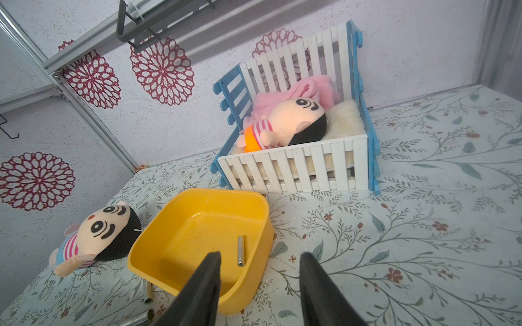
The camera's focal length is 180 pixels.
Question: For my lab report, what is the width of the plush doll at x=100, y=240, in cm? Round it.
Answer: 9 cm

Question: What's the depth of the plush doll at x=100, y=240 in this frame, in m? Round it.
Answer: 0.37 m

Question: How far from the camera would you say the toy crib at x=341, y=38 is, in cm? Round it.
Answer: 42 cm

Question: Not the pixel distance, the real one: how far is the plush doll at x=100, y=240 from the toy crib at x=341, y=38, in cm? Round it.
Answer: 65 cm

